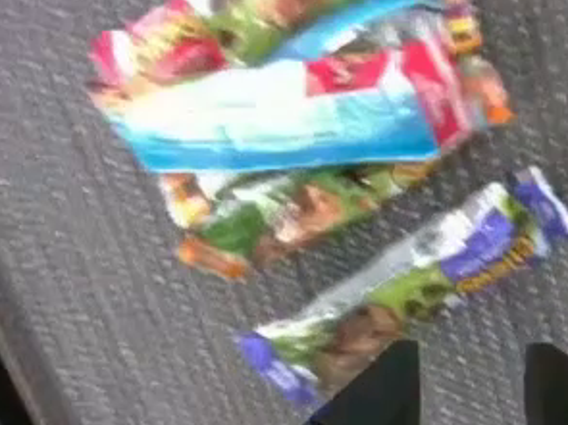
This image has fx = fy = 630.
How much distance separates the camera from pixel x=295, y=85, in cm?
It's roughly 20 centimeters from the lens.
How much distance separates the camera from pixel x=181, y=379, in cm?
It's roughly 29 centimeters from the lens.
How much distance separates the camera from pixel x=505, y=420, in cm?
It's roughly 24 centimeters from the lens.
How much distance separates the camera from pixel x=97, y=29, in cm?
It's roughly 27 centimeters from the lens.
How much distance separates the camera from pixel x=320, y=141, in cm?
It's roughly 20 centimeters from the lens.
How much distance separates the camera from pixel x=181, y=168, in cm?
It's roughly 24 centimeters from the lens.
